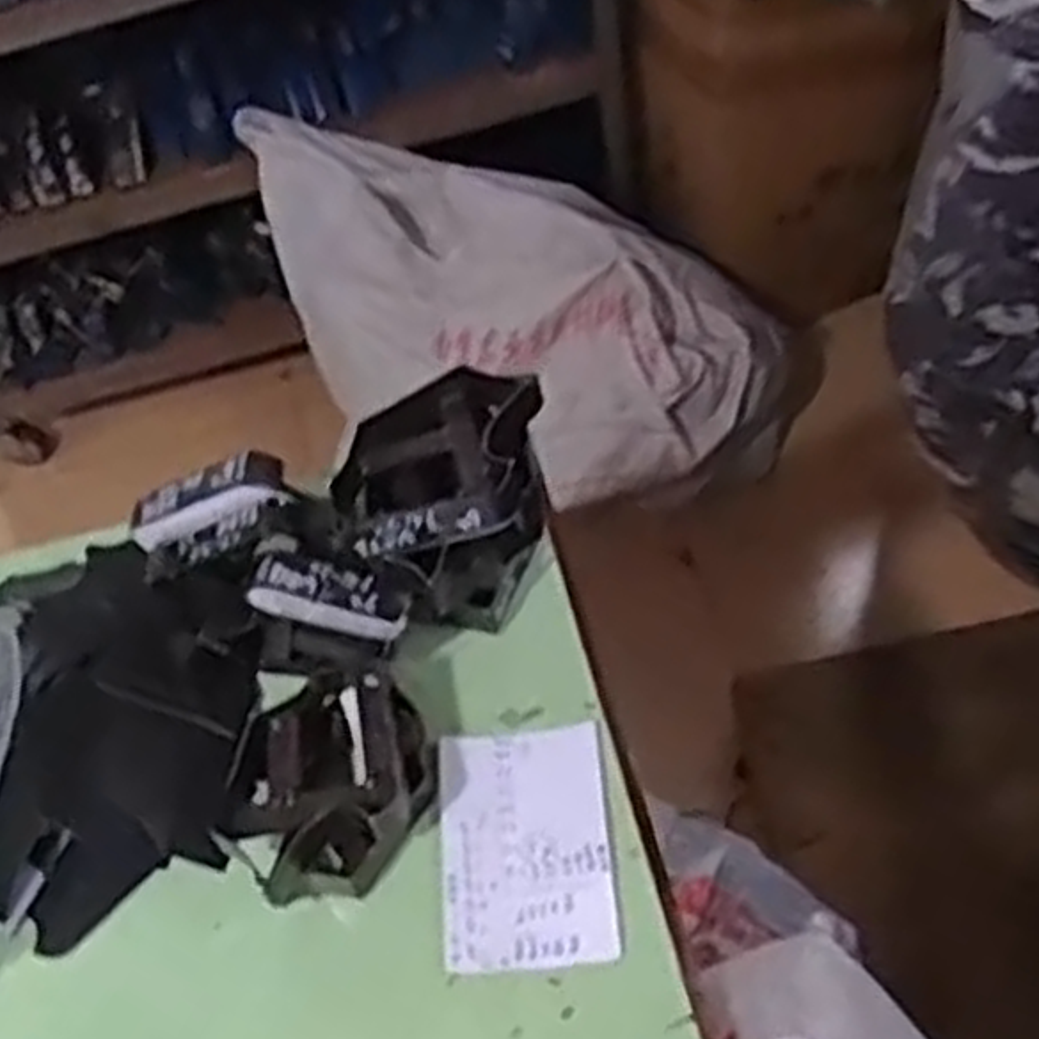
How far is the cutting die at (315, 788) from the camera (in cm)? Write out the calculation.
Edges: (328, 673), (328, 895)
True size ≈ 13.9 cm
Size in pixels = 895 − 673 = 222 px
Focal length ≈ 1320 px
Distance = focal length × true size / size in pixels = 1320 × 13.9 / 222 = 82.6 cm
